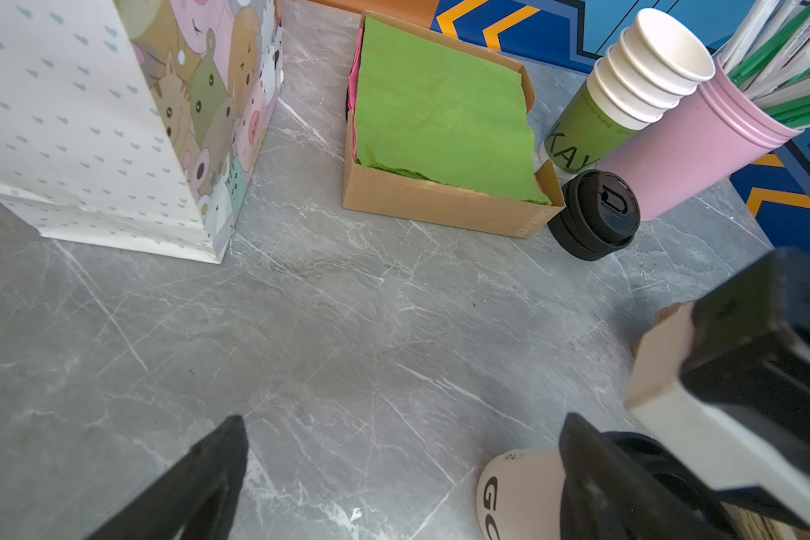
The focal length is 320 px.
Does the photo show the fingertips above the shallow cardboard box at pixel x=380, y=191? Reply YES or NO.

NO

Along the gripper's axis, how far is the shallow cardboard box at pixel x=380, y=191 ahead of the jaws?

about 0.206 m

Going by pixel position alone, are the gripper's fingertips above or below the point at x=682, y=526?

above

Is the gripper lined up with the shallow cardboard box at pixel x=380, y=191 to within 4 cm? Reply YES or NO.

YES

